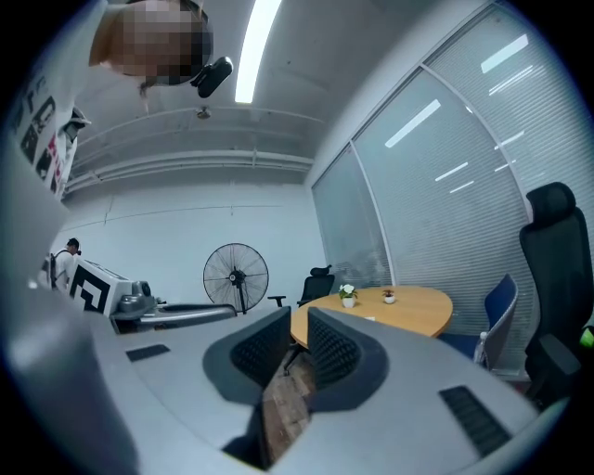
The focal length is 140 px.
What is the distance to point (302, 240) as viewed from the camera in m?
2.263

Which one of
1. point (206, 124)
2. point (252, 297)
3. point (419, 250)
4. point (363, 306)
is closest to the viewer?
point (363, 306)

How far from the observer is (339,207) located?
1.781 meters

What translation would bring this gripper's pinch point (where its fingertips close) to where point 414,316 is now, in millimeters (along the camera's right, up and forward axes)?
(531, -308, 376)

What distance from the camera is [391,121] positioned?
92.0cm

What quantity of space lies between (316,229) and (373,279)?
4.045 feet

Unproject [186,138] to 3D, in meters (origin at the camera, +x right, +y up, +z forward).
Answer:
(-2.084, 1.826, 1.801)

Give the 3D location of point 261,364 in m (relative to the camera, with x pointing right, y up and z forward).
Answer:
(-0.024, -0.077, 0.067)

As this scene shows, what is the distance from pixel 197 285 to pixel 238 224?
106.7cm

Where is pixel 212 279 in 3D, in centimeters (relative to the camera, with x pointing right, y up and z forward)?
(-95.5, -45.1, 133.9)

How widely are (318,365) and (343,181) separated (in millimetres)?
1851

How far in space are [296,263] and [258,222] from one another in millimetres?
887

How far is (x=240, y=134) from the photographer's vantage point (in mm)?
2136

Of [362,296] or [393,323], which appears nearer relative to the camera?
[393,323]

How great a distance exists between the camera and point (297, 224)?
232.8cm

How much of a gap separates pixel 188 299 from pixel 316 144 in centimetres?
306.9

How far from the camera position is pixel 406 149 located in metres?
0.872

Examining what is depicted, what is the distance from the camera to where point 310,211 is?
243.6cm

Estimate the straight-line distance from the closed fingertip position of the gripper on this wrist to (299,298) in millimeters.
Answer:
2066

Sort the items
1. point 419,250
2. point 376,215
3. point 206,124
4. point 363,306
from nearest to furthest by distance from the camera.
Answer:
point 363,306, point 419,250, point 376,215, point 206,124

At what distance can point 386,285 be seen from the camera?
3.918 feet

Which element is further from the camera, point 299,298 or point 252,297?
point 299,298

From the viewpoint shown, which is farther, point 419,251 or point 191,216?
point 191,216

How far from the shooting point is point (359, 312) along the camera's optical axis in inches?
28.54

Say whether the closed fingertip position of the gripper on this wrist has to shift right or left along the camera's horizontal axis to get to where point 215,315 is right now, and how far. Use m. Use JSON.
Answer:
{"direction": "left", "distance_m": 0.080}

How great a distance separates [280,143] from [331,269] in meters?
2.549

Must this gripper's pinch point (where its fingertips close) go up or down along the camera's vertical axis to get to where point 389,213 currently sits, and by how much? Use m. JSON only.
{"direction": "up", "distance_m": 0.275}
